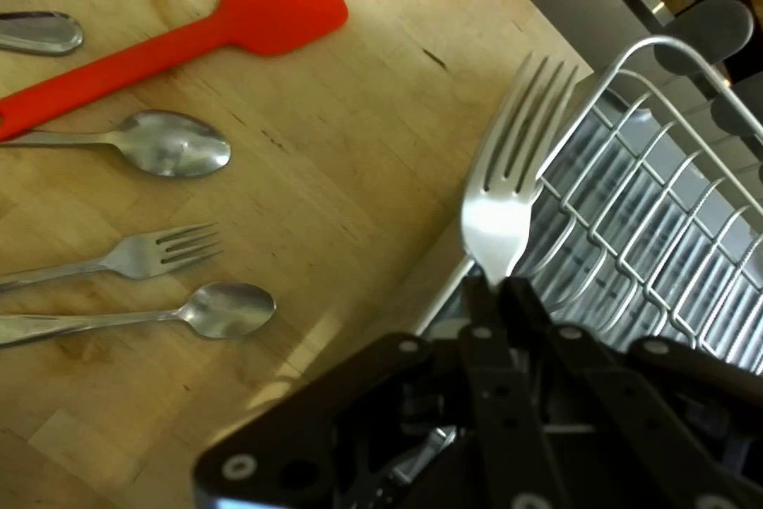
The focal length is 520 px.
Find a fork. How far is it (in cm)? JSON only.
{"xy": [502, 191], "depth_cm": 16.3}
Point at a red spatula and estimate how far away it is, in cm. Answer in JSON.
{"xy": [270, 27], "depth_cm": 35.1}
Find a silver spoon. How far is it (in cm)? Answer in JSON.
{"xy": [229, 308], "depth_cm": 31.8}
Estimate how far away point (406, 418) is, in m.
0.122
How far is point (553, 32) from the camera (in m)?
0.432
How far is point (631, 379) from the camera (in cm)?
10.1
